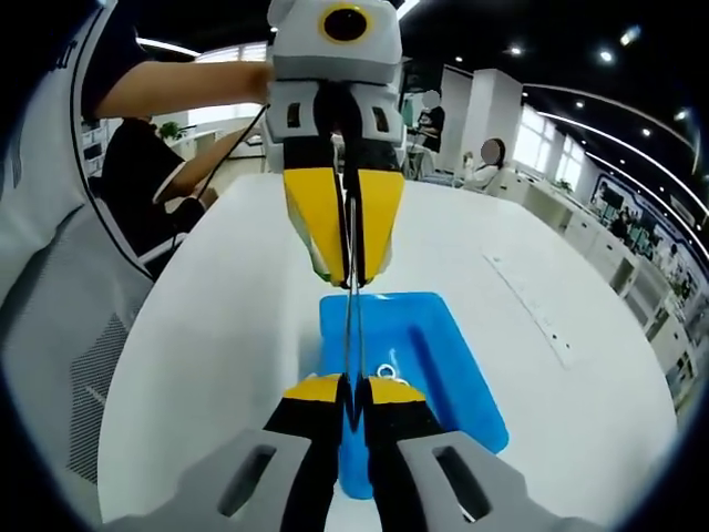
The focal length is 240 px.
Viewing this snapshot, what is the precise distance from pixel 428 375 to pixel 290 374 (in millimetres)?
132

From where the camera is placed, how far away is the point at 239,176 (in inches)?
25.68

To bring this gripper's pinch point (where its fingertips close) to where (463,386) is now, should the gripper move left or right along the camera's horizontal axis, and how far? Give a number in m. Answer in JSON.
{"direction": "right", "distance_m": 0.088}

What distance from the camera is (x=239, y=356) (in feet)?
0.66

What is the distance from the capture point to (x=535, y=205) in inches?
85.43

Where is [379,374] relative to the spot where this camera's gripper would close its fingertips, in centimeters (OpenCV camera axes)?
(1.7, 3.4, 7.9)

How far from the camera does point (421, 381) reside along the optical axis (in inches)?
7.99

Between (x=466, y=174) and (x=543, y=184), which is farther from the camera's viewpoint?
(x=543, y=184)

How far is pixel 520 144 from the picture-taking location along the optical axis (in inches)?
134.26

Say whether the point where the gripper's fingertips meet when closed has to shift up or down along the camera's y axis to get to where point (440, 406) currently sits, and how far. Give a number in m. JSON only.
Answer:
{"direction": "down", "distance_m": 0.063}

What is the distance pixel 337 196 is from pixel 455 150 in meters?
4.70

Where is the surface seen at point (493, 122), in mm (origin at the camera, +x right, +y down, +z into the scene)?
(2256, -2466, 2806)

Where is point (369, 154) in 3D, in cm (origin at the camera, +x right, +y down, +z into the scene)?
(0.6, -5.4, 9.9)

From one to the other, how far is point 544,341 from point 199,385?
0.43m

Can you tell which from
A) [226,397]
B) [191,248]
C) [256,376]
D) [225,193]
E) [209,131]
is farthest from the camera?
[209,131]

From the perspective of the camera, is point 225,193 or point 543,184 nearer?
point 225,193

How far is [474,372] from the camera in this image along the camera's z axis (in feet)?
0.54

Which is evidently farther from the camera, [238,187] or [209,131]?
[209,131]

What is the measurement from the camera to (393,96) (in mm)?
119

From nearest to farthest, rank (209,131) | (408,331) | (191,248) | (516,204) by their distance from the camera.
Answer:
(408,331)
(191,248)
(516,204)
(209,131)

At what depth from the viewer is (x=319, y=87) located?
0.11 m

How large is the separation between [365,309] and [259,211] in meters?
0.35

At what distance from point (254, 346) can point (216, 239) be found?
0.773ft

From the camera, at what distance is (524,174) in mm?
2403

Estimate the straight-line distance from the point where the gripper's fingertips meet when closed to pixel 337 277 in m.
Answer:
0.07

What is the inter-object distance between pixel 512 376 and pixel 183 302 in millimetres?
411

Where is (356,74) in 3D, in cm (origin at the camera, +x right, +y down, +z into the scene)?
(-0.1, -12.3, 10.8)
